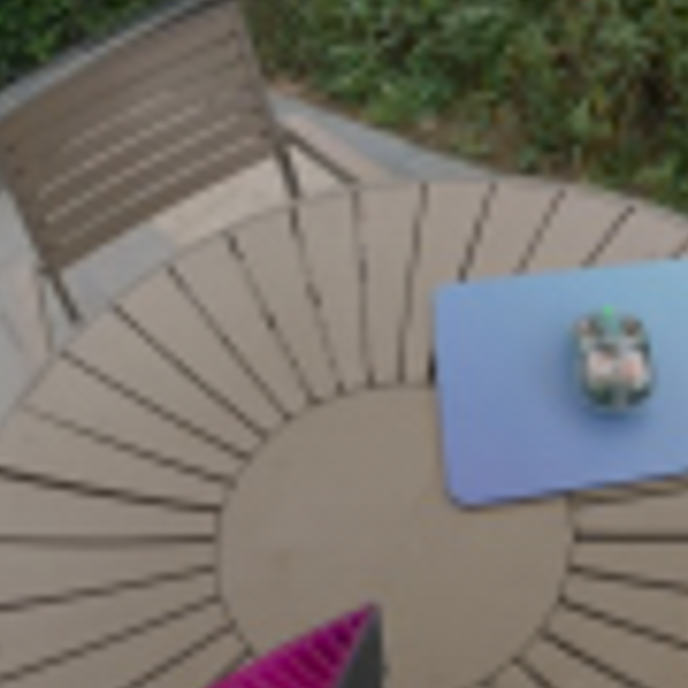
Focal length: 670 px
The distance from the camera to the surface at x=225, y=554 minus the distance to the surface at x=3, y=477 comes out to -3.9 inches.
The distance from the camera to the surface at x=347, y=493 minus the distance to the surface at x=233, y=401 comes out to -3.3 inches.
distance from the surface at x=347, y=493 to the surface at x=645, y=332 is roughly 10.3 inches
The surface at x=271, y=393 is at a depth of 21.3 inches.
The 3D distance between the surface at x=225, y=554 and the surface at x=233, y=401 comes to 5.4 inches.
